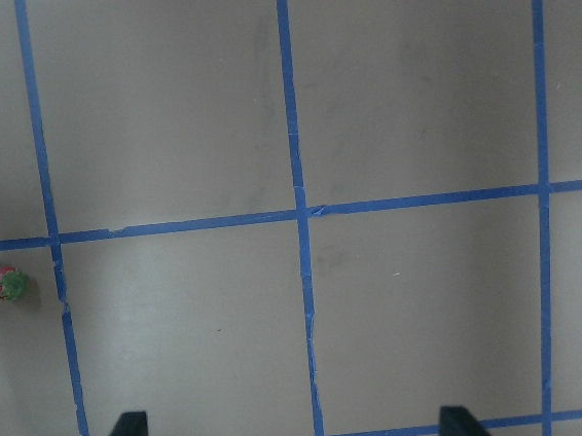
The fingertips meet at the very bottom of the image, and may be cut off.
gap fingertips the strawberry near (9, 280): 0.379 meters
